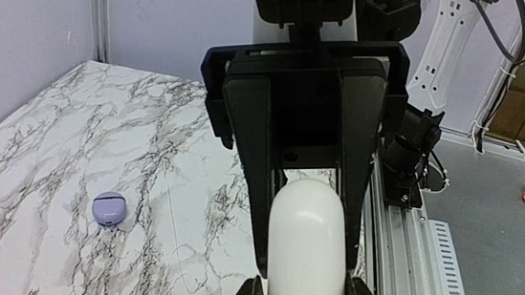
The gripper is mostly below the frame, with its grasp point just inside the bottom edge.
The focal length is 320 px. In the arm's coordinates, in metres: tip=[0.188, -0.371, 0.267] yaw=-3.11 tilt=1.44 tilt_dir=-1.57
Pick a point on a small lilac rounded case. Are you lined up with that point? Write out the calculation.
Small lilac rounded case: pixel (110, 203)
Spot straight below the gripper: (303, 292)
Offset right in the picture ≈ -0.209 m
Offset up in the picture ≈ 0.205 m
Picture right, in the arm's axes = (cos(yaw), sin(yaw)) = (cos(-3.11), sin(-3.11)) = (-1.000, -0.032)
Picture up, in the arm's axes = (-sin(yaw), cos(yaw)) = (0.032, -1.000)
Move = offset right × picture right + offset up × picture up = -0.209 × (-1.000, -0.032) + 0.205 × (0.032, -1.000) = (0.216, -0.198) m
New position = tip + move = (0.188, -0.371) + (0.216, -0.198) = (0.404, -0.569) m
Length of the move = √(0.216² + (-0.198)²) = 0.293 m
Lined up (within 0.02 m)? 0.293 ≥ 0.02, so no
